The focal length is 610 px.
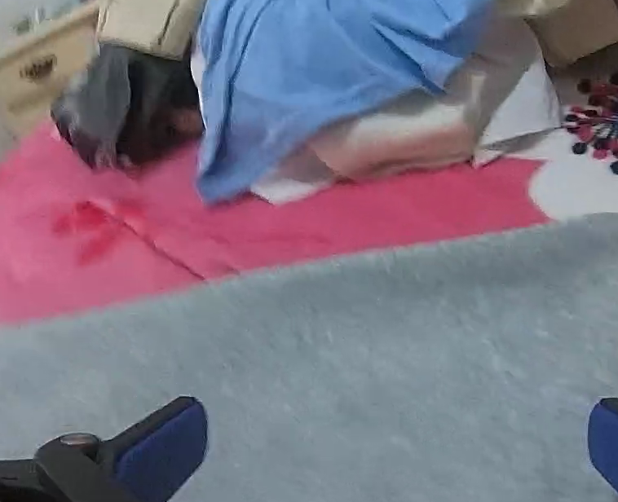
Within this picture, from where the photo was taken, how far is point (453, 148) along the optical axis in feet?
1.17

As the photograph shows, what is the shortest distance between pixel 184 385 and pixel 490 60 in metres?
0.25

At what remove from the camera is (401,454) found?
9.22 inches

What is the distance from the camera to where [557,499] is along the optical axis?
191 mm

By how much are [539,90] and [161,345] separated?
0.27 metres

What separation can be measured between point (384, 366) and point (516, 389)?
0.06m

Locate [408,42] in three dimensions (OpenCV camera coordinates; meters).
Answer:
(0.057, -0.127, 0.351)

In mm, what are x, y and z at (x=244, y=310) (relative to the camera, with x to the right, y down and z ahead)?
(-31, 28, 294)

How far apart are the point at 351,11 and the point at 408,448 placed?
273 millimetres

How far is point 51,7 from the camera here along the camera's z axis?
1464 millimetres

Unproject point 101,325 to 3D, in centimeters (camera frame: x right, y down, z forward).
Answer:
(-12.0, 4.1, 33.4)

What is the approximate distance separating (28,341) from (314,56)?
0.25 metres

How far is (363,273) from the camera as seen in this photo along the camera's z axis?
27.5 cm

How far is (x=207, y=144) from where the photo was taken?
0.41 meters

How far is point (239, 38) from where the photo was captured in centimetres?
39.9

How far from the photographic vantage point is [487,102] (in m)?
0.35

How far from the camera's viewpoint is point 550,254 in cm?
24.5
